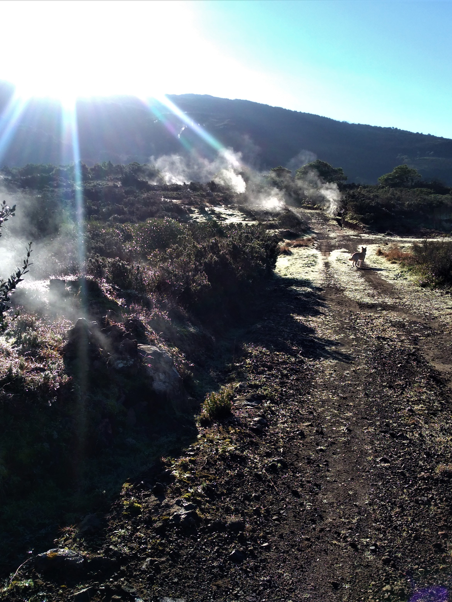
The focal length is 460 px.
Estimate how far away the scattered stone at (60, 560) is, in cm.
300.2
